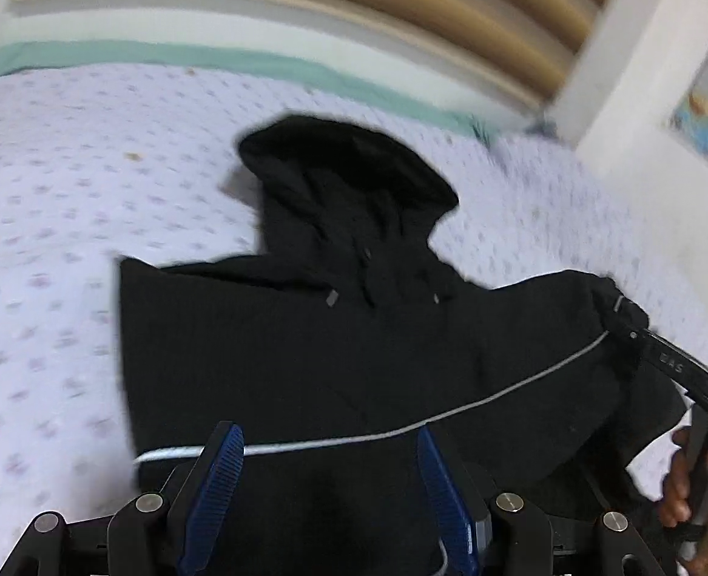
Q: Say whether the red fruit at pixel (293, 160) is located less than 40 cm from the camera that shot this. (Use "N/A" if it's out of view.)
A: N/A
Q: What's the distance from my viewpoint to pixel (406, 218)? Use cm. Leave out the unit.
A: 46.2
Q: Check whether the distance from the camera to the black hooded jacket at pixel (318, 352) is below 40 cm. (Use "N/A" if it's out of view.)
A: yep
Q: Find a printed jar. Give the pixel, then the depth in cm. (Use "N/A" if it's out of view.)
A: N/A
